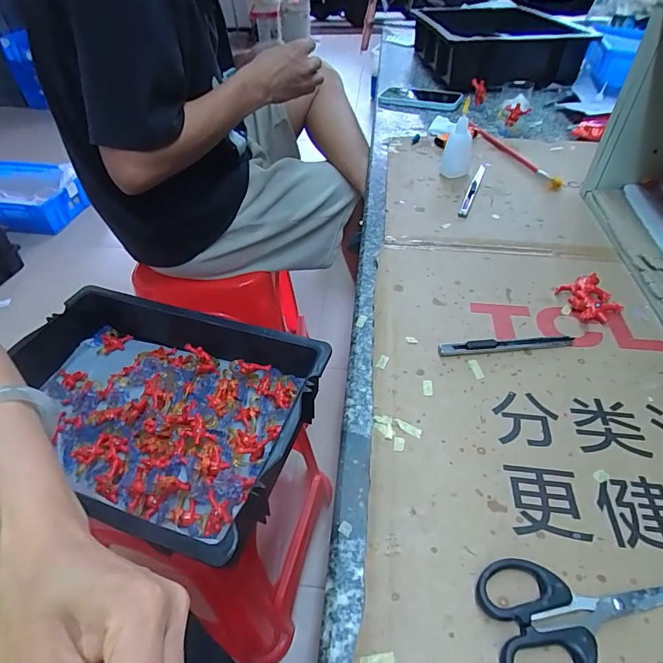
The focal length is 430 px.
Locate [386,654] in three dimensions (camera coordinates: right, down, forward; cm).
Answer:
(3.0, 17.7, 23.5)

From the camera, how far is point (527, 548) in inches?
10.71

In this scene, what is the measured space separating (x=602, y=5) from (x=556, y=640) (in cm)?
132.9

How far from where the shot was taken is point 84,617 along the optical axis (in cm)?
16.8

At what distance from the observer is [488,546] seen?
27.2 cm

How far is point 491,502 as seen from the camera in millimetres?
292

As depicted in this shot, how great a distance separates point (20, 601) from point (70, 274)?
2298mm

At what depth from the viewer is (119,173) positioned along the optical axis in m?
0.61

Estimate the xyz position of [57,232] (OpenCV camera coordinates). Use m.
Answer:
(-1.361, -0.492, 2.123)

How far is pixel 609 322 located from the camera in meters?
0.41

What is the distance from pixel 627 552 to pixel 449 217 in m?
0.40

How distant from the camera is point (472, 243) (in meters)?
0.51

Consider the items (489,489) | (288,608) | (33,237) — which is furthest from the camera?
(33,237)

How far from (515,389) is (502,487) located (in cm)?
9.2

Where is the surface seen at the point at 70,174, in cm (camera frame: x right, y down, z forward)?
(-136.1, -81.7, 222.9)

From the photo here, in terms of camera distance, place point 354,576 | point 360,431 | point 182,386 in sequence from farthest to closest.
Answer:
point 182,386 > point 360,431 > point 354,576

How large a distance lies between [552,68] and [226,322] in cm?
85.0

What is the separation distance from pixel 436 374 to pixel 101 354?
1.959 feet

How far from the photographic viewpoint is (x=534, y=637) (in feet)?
0.76

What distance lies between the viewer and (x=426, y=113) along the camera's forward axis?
0.87 metres

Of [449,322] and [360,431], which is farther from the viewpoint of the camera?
[449,322]

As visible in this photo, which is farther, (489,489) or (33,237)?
(33,237)
